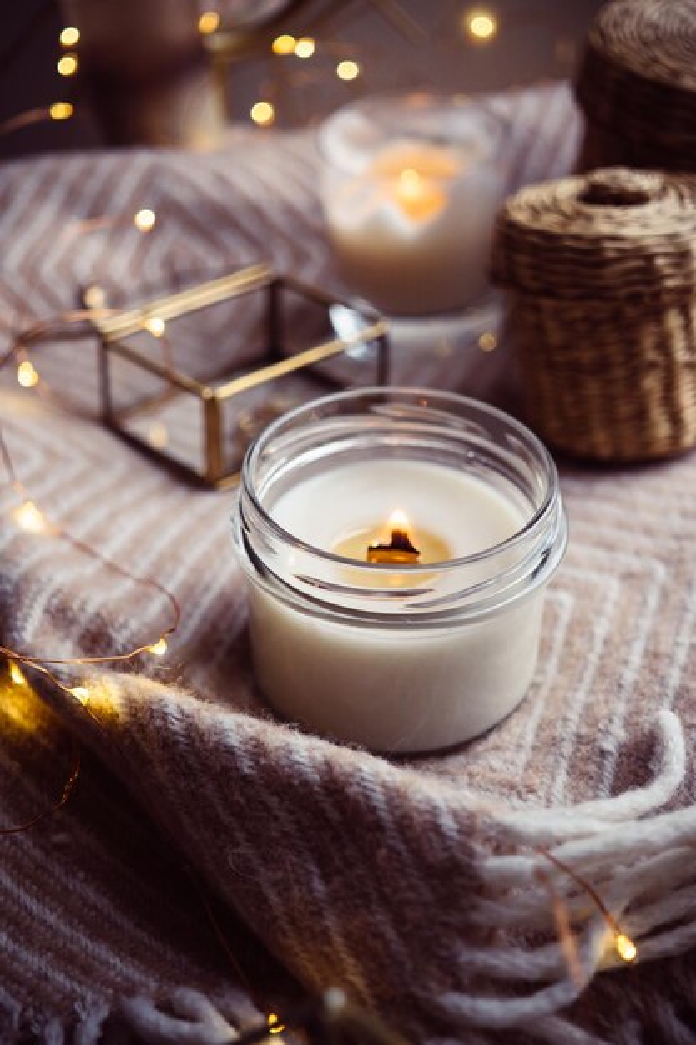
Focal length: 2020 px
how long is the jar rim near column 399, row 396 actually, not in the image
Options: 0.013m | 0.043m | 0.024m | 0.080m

0.080m

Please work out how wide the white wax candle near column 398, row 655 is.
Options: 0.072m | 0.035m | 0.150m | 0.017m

0.072m

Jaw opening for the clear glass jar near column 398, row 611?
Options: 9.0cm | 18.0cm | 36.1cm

9.0cm

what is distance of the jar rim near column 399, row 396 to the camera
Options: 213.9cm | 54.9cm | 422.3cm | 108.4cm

54.9cm

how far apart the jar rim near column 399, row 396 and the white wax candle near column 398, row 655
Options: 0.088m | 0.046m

0.088m

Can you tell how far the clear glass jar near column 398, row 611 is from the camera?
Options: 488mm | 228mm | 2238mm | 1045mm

488mm

